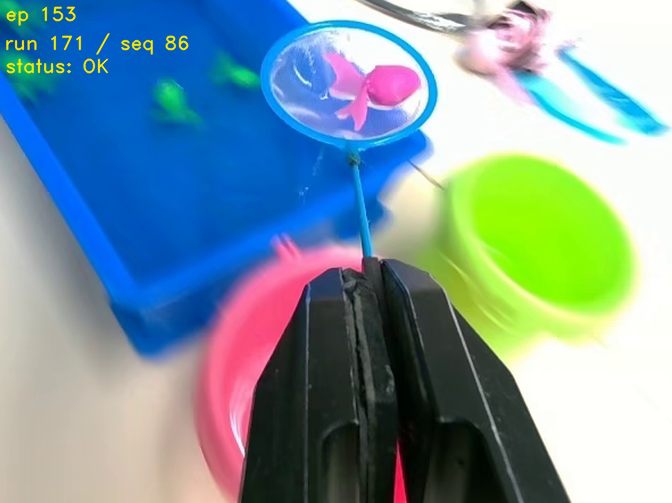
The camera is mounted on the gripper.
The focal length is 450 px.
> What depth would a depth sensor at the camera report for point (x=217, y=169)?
Estimated at 288 millimetres.
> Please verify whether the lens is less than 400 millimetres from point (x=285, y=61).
yes
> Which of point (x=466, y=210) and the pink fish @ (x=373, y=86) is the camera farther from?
Point (x=466, y=210) is further away.
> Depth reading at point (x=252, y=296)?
Depth: 189 millimetres.
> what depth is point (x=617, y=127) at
477 millimetres from the camera.
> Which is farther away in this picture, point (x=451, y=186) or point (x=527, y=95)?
The farther one is point (x=527, y=95).
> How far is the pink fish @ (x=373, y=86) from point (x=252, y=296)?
Roughly 102 millimetres.
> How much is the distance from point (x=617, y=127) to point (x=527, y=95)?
Looks like 112 millimetres.
